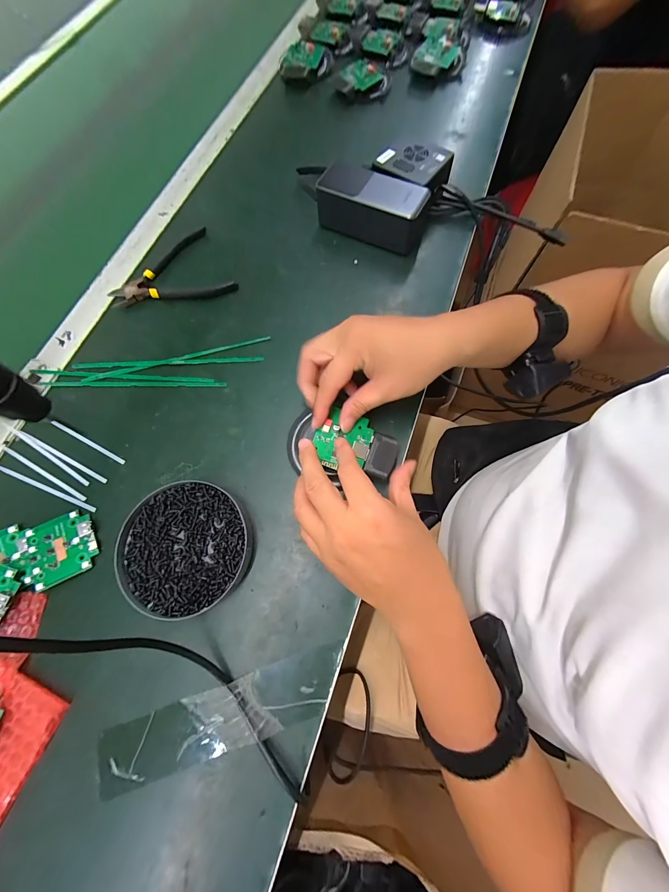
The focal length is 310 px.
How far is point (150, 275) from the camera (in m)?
0.38
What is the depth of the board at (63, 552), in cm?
28.4
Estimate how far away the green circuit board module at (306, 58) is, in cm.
53.1
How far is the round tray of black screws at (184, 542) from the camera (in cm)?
27.7
